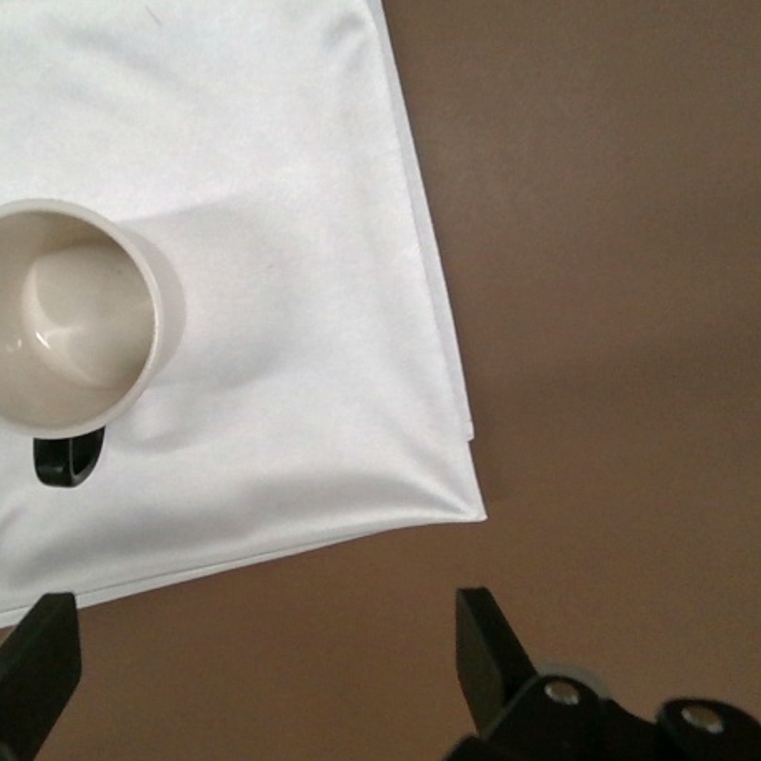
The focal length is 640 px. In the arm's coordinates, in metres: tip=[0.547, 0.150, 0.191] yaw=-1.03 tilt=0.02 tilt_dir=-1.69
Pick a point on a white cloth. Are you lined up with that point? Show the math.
White cloth: at (214, 106)
Where the gripper would land: (284, 435)
Offset right in the picture ≈ -0.033 m
Offset up in the picture ≈ 0.169 m
Picture right, in the arm's axes = (cos(yaw), sin(yaw)) = (cos(-1.03), sin(-1.03)) = (0.515, -0.857)
Picture up, in the arm's axes = (-sin(yaw), cos(yaw)) = (0.857, 0.515)
Move = offset right × picture right + offset up × picture up = -0.033 × (0.515, -0.857) + 0.169 × (0.857, 0.515) = (0.128, 0.115) m
New position = tip + move = (0.547, 0.150) + (0.128, 0.115) = (0.675, 0.265) m
Length of the move = √(0.128² + 0.115²) = 0.172 m
Lined up (within 0.02 m)? 0.172 ≥ 0.02, so no
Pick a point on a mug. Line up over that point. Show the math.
Mug: at (45, 295)
Where the gripper would land: (284, 435)
Offset right in the picture ≈ -0.123 m
Offset up in the picture ≈ 0.075 m
Picture right, in the arm's axes = (cos(yaw), sin(yaw)) = (cos(-1.03), sin(-1.03)) = (0.515, -0.857)
Picture up, in the arm's axes = (-sin(yaw), cos(yaw)) = (0.857, 0.515)
Move = offset right × picture right + offset up × picture up = -0.123 × (0.515, -0.857) + 0.075 × (0.857, 0.515) = (0.001, 0.144) m
New position = tip + move = (0.547, 0.150) + (0.001, 0.144) = (0.548, 0.294) m
Length of the move = √(0.001² + 0.144²) = 0.144 m
Already lined up (within 0.02 m)? 0.144 ≥ 0.02, so no
